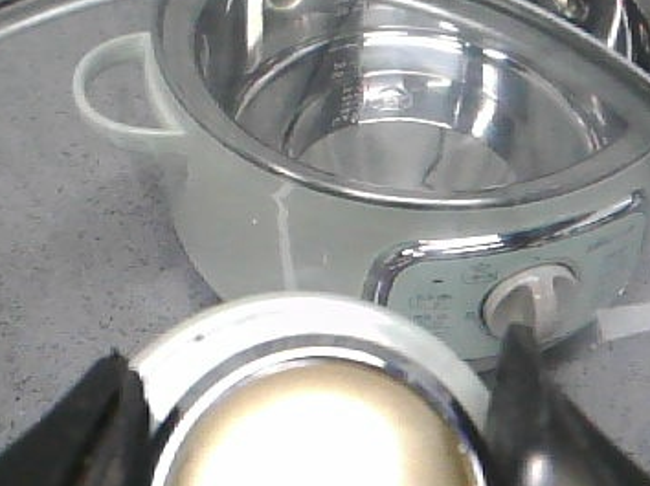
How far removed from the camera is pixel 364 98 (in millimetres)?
478

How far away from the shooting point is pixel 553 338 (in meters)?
0.377

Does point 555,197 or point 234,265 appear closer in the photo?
point 555,197

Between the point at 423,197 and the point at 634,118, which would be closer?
the point at 634,118

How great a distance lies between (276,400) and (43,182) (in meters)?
0.437

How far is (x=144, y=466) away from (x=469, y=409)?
0.134 feet

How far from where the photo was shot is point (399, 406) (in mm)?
111

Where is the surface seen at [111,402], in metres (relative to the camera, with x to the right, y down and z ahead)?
(-0.025, 0.018, 0.105)

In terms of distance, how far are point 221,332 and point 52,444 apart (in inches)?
1.25

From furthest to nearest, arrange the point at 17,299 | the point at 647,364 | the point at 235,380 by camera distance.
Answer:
the point at 17,299 > the point at 647,364 > the point at 235,380

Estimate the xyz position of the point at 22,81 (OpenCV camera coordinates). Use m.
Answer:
(-0.191, -0.102, 0.573)

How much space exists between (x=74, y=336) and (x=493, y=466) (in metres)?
0.367

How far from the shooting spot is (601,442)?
3.81 inches

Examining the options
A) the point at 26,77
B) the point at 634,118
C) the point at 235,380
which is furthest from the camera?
the point at 26,77

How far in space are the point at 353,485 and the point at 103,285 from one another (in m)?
0.381

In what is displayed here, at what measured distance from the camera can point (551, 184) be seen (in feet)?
1.085

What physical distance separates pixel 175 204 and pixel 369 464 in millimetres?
331

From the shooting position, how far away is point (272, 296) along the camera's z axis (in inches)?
4.96

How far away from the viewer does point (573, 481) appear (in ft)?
0.305

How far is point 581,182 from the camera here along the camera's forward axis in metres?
0.332

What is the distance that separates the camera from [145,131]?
0.364 metres

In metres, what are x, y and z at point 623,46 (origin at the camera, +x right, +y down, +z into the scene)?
(0.138, -0.091, 0.414)

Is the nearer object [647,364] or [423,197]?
[423,197]
